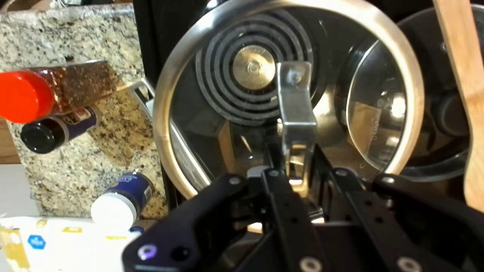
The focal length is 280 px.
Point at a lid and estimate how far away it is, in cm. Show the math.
Location: (27, 95)
Endpoints: (27, 70), (27, 122)
Size in pixels = 122 - 70 = 52 px
Real size ≈ 5.5 cm
Distance from the camera = focal length · real size / size in pixels = 280 · 5.5 / 52 = 29.6 cm
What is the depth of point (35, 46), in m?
0.42
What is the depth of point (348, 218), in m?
0.11
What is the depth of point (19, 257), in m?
0.51
